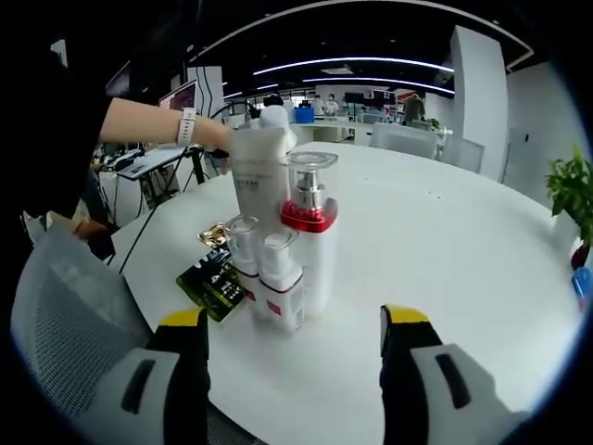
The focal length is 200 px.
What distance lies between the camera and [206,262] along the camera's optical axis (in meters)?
0.274

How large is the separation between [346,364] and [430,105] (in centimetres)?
559.1

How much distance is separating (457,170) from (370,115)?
269.7 centimetres

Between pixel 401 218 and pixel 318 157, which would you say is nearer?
pixel 318 157

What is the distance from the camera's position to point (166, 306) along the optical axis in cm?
20.4

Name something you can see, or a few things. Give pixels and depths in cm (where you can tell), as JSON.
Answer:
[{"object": "dark sleeve", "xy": [51, 121]}, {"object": "white watch", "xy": [188, 125], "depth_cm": 21.8}]

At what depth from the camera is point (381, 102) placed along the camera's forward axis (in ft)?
11.355

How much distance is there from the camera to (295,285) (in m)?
0.144

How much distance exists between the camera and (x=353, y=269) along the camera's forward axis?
0.837 feet

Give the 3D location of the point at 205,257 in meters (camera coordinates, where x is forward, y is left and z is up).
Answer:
(0.284, 0.143, -0.055)

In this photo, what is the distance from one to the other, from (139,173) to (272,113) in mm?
435

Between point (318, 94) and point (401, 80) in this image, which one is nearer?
point (401, 80)

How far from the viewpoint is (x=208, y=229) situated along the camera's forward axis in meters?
0.360

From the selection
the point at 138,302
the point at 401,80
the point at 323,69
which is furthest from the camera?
the point at 323,69

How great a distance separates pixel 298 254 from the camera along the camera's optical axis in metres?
0.137

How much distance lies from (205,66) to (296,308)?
4.843m

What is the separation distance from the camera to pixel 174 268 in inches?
10.55

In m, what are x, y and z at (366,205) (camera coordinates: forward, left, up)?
(0.405, -0.155, 0.038)
